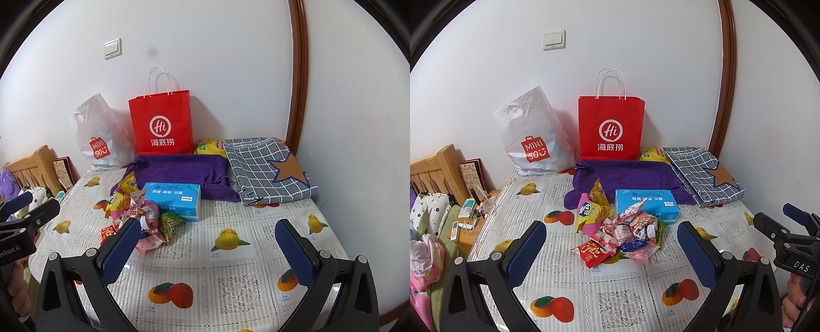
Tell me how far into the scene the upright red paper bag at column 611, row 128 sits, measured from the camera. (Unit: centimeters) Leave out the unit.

54.2

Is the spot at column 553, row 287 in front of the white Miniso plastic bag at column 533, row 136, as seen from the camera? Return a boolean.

True

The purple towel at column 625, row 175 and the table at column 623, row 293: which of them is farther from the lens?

purple towel

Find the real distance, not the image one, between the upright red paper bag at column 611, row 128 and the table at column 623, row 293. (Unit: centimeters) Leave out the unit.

50.0

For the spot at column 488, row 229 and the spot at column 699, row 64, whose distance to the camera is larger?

spot at column 699, row 64

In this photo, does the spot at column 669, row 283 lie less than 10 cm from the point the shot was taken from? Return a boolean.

False

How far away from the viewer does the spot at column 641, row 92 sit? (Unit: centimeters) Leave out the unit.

57.8

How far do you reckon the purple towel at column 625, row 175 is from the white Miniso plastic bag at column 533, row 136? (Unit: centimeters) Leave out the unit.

35.7

